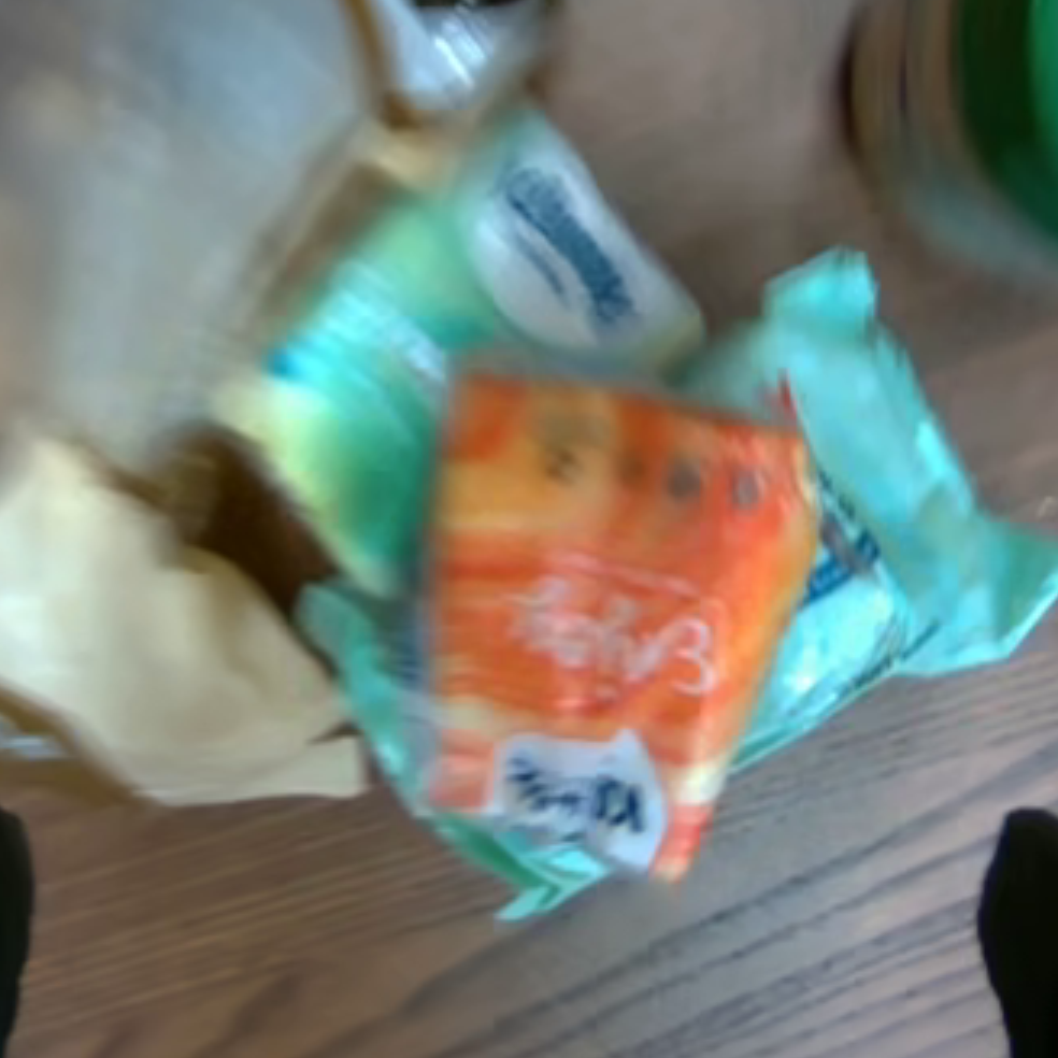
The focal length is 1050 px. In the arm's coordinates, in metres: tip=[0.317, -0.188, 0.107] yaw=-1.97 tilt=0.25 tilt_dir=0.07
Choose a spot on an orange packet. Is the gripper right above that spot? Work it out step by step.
Orange packet: at (627, 501)
Going straight down, the gripper lands at: (536, 633)
Offset right in the image ≈ 0.012 m
Offset up in the image ≈ 0.020 m
Image right, in the arm's axes = (cos(yaw), sin(yaw)) = (cos(-1.97), sin(-1.97)) = (-0.389, -0.921)
Image up, in the arm's axes = (-sin(yaw), cos(yaw)) = (0.921, -0.389)
Move = offset right × image right + offset up × image up = 0.012 × (-0.389, -0.921) + 0.020 × (0.921, -0.389) = (0.014, -0.019) m
Target = tip + move = (0.317, -0.188) + (0.014, -0.019) = (0.331, -0.207) m
Length of the move = √(0.014² + (-0.019)²) = 0.024 m
Lined up (within 0.02 m)? 0.024 ≥ 0.02, so no
